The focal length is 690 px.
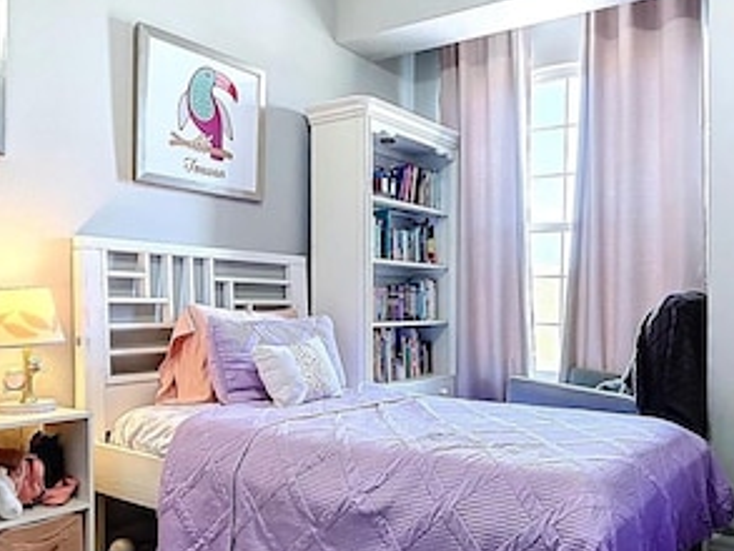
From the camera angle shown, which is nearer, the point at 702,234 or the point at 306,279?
the point at 702,234

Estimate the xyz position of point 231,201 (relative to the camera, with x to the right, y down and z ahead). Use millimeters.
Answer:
(-601, -345, 3474)

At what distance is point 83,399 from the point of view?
2779mm

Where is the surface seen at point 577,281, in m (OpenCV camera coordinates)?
(1.13, 0.04, 3.50)

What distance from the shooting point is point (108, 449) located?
272 centimetres

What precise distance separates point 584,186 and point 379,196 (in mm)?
1077

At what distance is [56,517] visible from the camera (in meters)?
2.44

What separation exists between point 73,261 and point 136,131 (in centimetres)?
61

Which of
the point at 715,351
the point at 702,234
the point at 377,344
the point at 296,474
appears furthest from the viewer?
the point at 377,344

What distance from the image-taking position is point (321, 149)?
3.71 meters

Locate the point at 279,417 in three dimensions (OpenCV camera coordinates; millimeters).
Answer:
(-270, 481, 2403)

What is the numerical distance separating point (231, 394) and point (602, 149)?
2165 mm

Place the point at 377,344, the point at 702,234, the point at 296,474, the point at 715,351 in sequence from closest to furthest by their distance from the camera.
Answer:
the point at 296,474, the point at 715,351, the point at 702,234, the point at 377,344

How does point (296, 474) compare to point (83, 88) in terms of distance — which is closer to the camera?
point (296, 474)

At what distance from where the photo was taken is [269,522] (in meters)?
2.09

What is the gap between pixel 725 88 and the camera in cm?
254

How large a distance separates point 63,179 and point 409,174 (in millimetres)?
1707

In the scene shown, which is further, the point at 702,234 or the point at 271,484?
the point at 702,234

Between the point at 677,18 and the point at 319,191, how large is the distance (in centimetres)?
200

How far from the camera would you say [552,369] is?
3.72 m

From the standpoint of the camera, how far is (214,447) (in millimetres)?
2304

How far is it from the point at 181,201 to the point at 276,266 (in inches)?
22.9

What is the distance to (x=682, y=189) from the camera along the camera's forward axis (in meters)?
3.13
